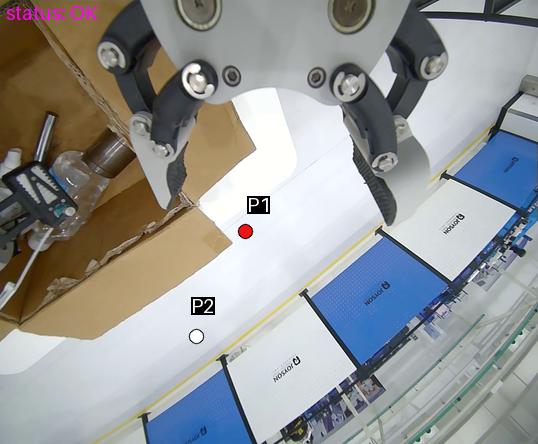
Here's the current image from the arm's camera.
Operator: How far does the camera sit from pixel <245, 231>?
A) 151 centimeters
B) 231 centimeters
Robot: A) 151 centimeters
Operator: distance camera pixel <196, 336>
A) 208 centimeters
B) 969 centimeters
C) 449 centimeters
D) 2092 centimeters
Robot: A) 208 centimeters
